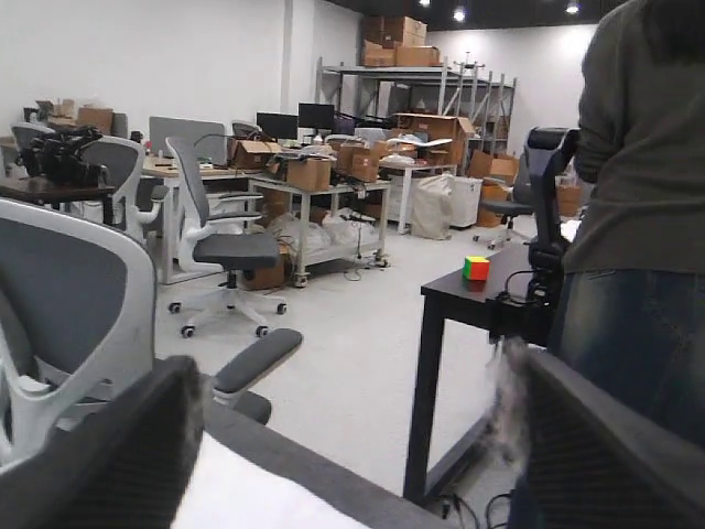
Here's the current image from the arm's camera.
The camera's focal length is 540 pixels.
Estimate the true distance between the person at (644,220) and the spot at pixel (43,43).
(A) 2.29 m (B) 1.62 m (C) 3.23 m (D) 4.57 m
(D)
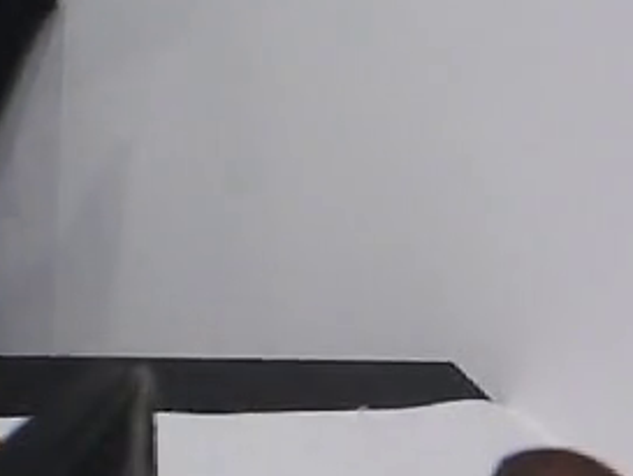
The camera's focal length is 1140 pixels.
Estimate the true distance between the spot at pixel (404,33) and the spot at pixel (49,196).
(A) 0.57 m (B) 3.89 m (C) 1.08 m (D) 2.05 m
(A)
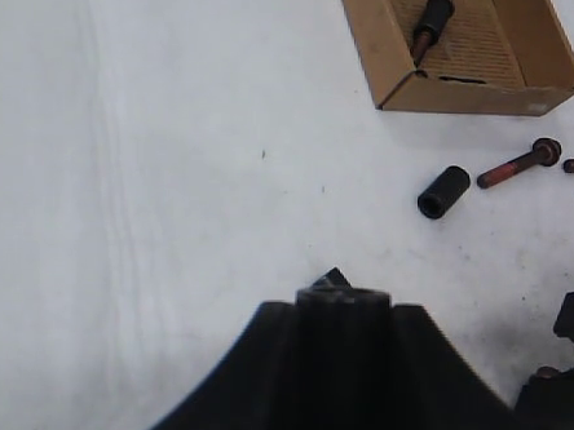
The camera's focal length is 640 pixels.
Estimate the true distance between the spot at pixel (166,406) and the white counter at (114,154).
(A) 0.12 m (B) 0.07 m (C) 0.36 m (D) 0.21 m
(A)
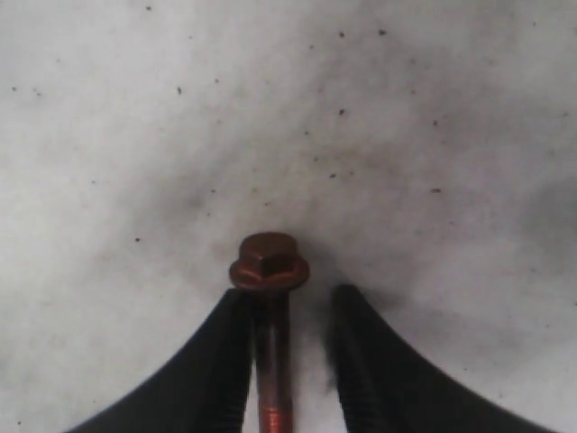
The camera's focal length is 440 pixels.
Estimate the true distance between the spot at pixel (353,104) and the copper-coloured hex-headed bolt at (270,264).
(A) 0.09 m (B) 0.19 m (C) 0.04 m
(C)
